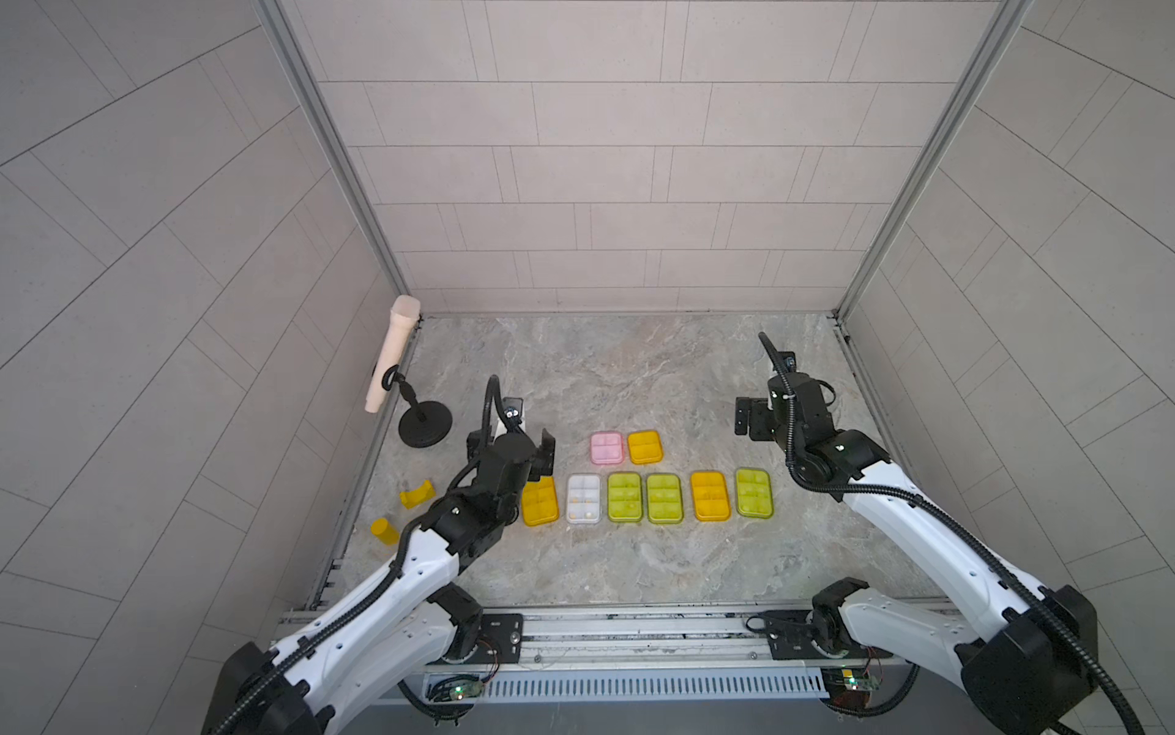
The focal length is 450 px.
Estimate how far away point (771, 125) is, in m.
0.893
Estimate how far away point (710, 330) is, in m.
1.199
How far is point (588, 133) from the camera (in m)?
0.900
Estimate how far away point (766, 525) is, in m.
0.868
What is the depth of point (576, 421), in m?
1.016
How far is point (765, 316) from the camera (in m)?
1.232
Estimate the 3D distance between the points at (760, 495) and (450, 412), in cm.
68.7
